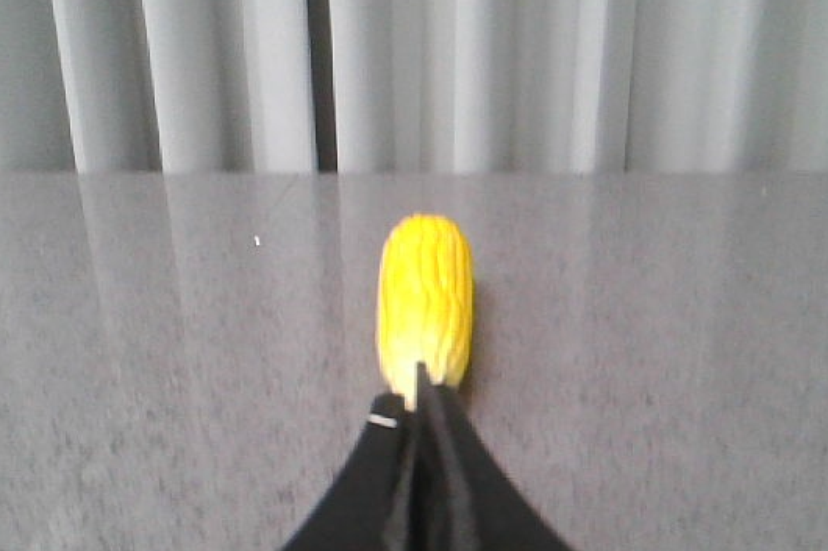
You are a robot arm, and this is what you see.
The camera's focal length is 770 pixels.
**Question:** How far across, left or right, is the corn seen at x=425, y=275 from the jaws, in cm?
**Answer:** 0.6 cm to the right

**Question:** Compute the distance along the gripper's forward axis from the finger tips to the corn seen at x=425, y=275. I need it in cm.
**Answer:** 24.7 cm

